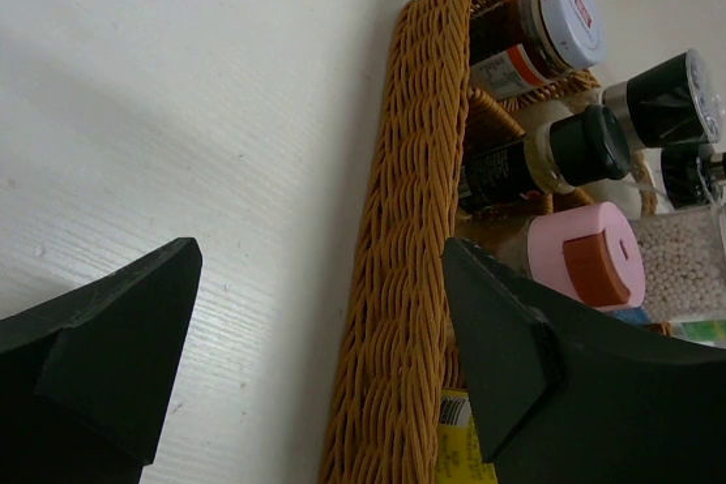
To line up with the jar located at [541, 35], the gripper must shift right.
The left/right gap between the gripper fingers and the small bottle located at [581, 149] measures 13 cm right.
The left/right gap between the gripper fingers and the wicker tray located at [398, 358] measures 3 cm right.
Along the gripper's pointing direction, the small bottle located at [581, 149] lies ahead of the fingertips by 10 cm.
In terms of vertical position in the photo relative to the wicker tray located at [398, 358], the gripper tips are further up.
